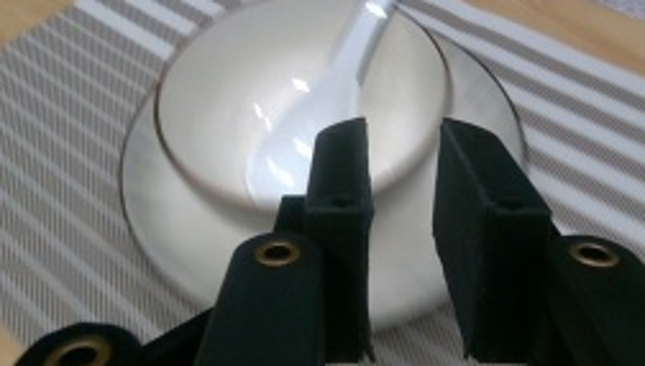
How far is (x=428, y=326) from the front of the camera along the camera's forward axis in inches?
9.11

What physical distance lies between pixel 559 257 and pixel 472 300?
0.051 ft

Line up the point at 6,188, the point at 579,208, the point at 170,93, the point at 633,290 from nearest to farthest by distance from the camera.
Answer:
1. the point at 633,290
2. the point at 170,93
3. the point at 579,208
4. the point at 6,188

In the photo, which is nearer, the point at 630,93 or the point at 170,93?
the point at 170,93

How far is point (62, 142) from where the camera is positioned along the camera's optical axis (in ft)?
0.990

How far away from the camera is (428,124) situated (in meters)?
0.208

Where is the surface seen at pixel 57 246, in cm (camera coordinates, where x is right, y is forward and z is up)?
(-12.3, 26.6, -2.9)

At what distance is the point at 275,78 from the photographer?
0.250 m

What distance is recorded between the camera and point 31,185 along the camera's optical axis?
0.286 meters

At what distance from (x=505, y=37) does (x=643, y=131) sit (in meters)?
0.096

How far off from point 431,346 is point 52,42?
0.949 ft

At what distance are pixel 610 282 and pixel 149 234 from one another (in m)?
0.199

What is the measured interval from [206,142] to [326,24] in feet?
0.254

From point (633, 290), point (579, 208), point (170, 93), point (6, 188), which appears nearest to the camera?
point (633, 290)

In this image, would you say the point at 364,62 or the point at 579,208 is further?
the point at 579,208

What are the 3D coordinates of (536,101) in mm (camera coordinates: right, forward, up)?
(118, 297, 45)

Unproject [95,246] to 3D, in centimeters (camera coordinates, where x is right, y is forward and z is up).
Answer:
(-10.5, 26.5, -2.9)

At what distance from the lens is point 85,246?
26.5 cm

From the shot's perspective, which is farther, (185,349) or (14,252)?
(14,252)

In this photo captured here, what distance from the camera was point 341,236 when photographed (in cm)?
7.8

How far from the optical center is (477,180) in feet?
0.270

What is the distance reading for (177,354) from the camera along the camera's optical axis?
72mm
